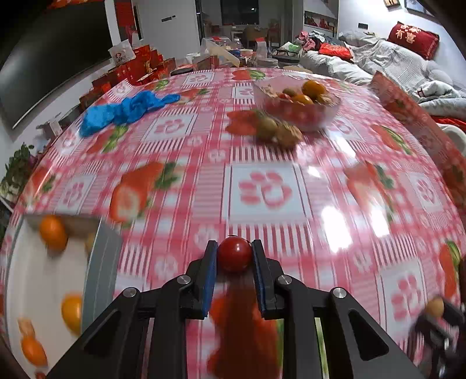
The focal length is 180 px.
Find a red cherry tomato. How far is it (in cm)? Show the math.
Location: (234, 257)
Opposite edges: (234, 235), (234, 273)
Size in the image = 273 − 235 = 38 px
Physical size ≈ 2.6 cm
Distance from the camera = focal length × physical size / size in the image = 180 × 2.6 / 38 = 12.3 cm
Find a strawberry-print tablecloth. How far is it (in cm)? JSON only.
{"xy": [262, 152], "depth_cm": 19.3}
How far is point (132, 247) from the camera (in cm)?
13.3
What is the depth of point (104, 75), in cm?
109.8
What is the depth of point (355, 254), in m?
0.12
